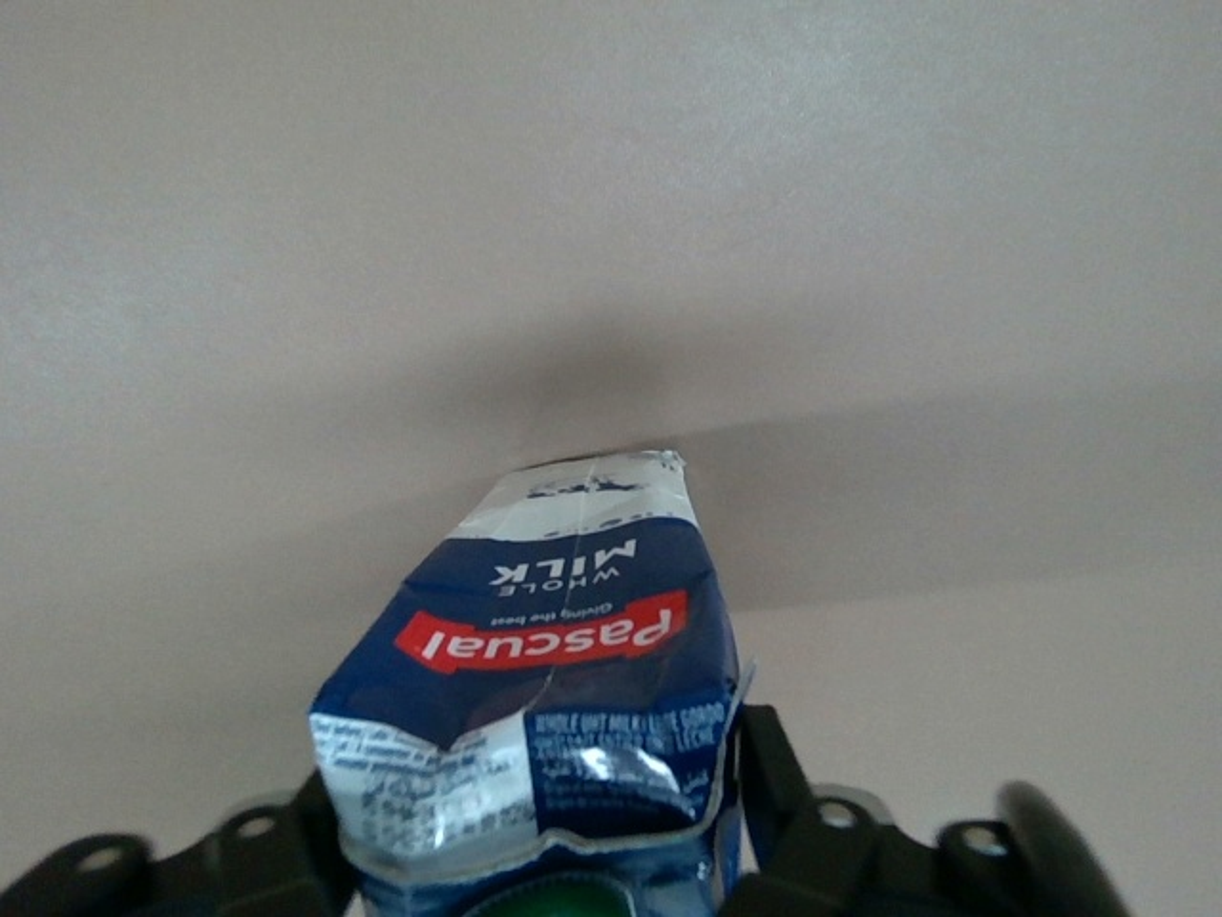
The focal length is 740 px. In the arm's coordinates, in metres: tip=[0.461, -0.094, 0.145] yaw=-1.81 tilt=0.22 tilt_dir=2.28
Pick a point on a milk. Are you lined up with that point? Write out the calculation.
Milk: at (545, 648)
Going straight down, the gripper lands at: (631, 503)
Error right in the image ≈ 0.002 m
Error up in the image ≈ 0.037 m, ignoring height (the point only appears below the landing spot because of the viewpoint)
Image right, in the arm's axes = (cos(yaw), sin(yaw)) = (cos(-1.81), sin(-1.81)) = (-0.237, -0.972)
Image up, in the arm's axes = (-sin(yaw), cos(yaw)) = (0.972, -0.237)
Move = error right * image right + error up * image up = 0.002 * (-0.237, -0.972) + 0.037 * (0.972, -0.237) = (0.035, -0.011) m
Target = tip + move = (0.461, -0.094) + (0.035, -0.011) = (0.496, -0.105) m
Distance to move = sqrt(0.035^2 + (-0.011)^2) = 0.037 m
Lined up (within 0.02 m)? 0.037 >= 0.02, so no
